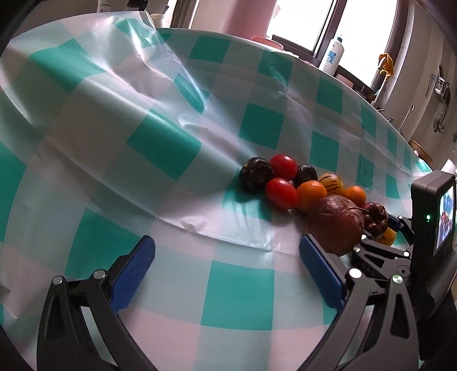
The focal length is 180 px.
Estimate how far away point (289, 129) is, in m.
0.238
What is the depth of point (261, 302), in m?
0.120
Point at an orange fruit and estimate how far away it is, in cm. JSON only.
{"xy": [311, 191], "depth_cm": 18.9}
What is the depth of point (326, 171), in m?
0.248
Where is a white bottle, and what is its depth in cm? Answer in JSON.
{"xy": [332, 57], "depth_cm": 60.1}
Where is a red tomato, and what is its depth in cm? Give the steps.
Pixel: (280, 192)
Endpoints: (269, 181), (295, 207)
Apparent size = sqrt((295 - 269)^2 + (207 - 181)^2) = 37 px
Real size ≈ 4.2 cm
Depth = focal length * real size / apparent size = 180 * 4.2 / 37 = 20.4 cm
